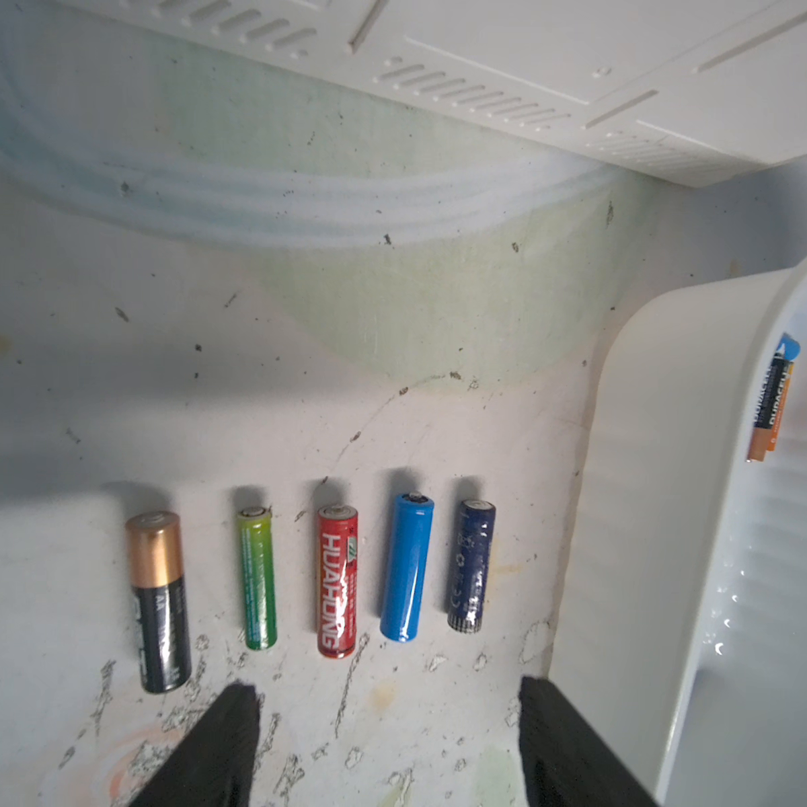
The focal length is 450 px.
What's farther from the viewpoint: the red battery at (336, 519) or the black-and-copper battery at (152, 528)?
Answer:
the red battery
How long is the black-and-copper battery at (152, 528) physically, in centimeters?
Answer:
4.9 centimeters
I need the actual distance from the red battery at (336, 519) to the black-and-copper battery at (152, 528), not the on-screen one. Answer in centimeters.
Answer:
5.2 centimeters
